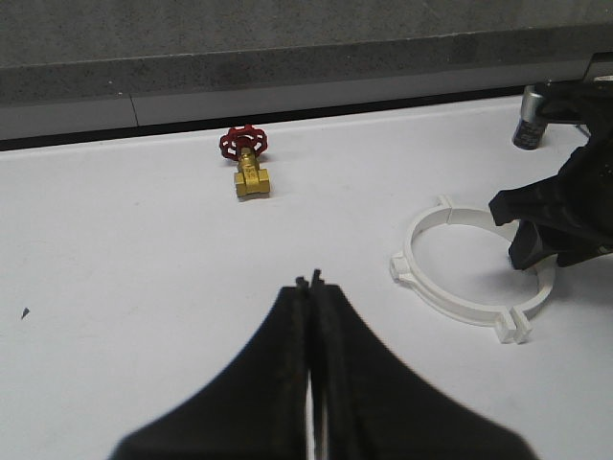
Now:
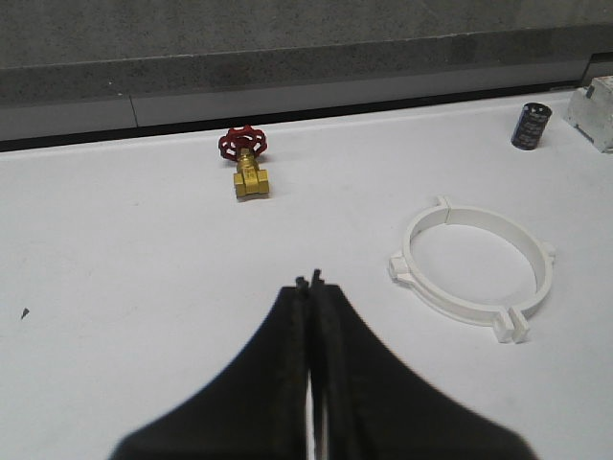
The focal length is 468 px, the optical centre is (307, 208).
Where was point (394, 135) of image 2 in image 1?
[395, 135]
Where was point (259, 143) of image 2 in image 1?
[259, 142]
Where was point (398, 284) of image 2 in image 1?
[400, 284]
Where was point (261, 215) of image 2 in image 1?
[261, 214]
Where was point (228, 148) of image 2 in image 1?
[229, 147]
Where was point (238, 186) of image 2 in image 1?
[238, 185]
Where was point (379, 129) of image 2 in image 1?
[380, 129]
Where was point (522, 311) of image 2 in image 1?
[524, 312]
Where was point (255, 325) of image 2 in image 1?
[256, 325]
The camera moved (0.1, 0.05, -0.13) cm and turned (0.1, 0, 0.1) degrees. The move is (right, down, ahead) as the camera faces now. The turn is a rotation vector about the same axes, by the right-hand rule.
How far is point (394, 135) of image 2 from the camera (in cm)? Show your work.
Same point in image 1: (395, 135)
Lens distortion: small
Without the rotation = (395, 135) rotated by (-0.1, 0, -0.1) degrees = (395, 136)
Disparity in x = 395 − 394 = 1 px, too small to triangulate
Estimated depth ≈ 57.2 cm
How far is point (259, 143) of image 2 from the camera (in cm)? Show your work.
Same point in image 1: (259, 142)
Lens distortion: small
Without the rotation = (259, 142) rotated by (-0.1, 0, -0.1) degrees = (259, 143)
Disparity in x = 259 − 259 = 0 px, too small to triangulate
Estimated depth ≈ 51.9 cm
